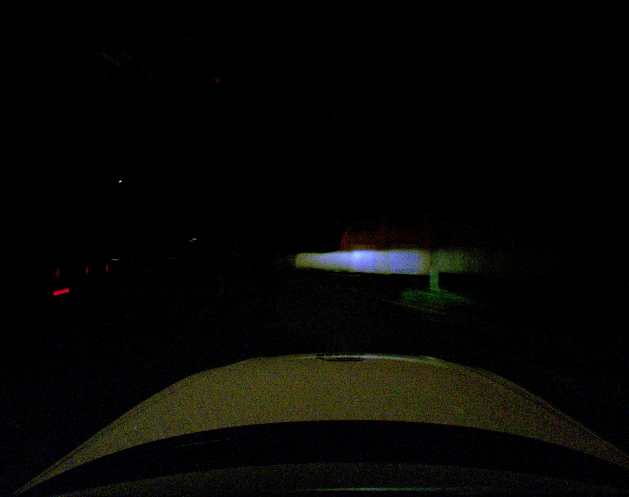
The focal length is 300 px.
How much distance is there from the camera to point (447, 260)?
15.9 meters

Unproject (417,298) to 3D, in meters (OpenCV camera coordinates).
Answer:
(2.76, 1.32, 7.76)

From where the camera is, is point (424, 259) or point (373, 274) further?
point (373, 274)

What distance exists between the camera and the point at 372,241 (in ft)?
64.5

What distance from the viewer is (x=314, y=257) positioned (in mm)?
24092

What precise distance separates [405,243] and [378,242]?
1767 mm

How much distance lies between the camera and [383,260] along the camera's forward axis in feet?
62.2

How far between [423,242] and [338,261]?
6.93 metres

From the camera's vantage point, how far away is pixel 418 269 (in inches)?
695

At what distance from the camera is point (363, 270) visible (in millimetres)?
20718

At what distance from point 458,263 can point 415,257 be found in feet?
9.03

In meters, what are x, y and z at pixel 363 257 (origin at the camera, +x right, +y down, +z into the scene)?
(3.46, 0.62, 20.74)

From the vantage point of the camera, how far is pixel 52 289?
4.33 metres

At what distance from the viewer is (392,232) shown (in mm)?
18497

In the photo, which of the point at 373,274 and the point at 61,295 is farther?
the point at 373,274

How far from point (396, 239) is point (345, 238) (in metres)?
4.41

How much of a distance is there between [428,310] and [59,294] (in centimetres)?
669

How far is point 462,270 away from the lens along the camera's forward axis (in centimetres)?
1512

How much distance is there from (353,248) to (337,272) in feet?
7.21

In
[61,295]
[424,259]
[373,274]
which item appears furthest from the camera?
[373,274]

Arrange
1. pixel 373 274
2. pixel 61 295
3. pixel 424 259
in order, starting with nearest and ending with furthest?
1. pixel 61 295
2. pixel 424 259
3. pixel 373 274

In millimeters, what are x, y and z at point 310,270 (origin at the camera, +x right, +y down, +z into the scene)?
(-273, 1720, 24261)
